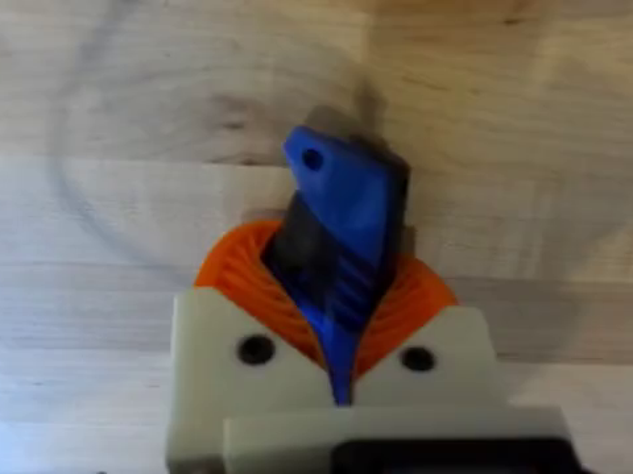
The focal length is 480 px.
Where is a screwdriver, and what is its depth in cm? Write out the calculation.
Position in the image: (348, 210)
Edges: (264, 254), (394, 279)
Apparent span = √((394 − 264)² + (279 − 254)²) = 132 px
Actual span ≈ 4.9 cm
Distance from the camera = focal length × actual span ÷ apparent span = 480 × 4.9 ÷ 132 = 17.8 cm
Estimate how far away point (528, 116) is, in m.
0.182
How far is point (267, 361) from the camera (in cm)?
14.4
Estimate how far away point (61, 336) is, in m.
0.217
